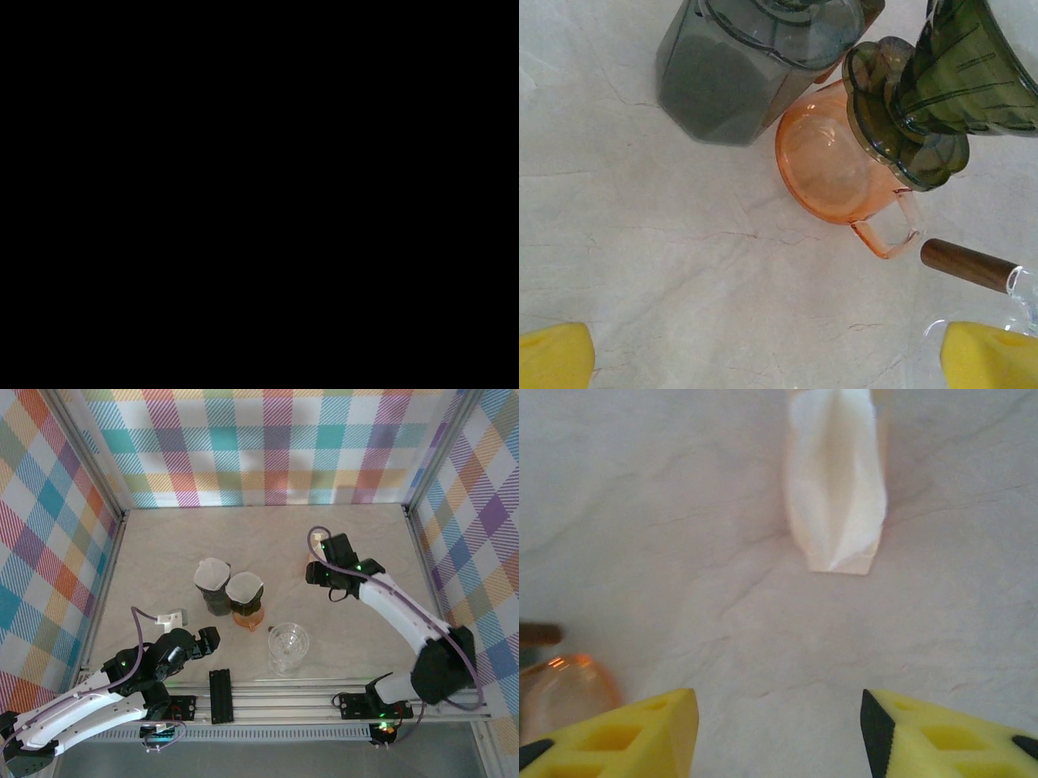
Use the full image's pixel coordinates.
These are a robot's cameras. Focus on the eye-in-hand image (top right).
the brown wooden handle near column 964, row 262 long side	2.5 in
required jaw opening for the brown wooden handle near column 964, row 262	0.8 in
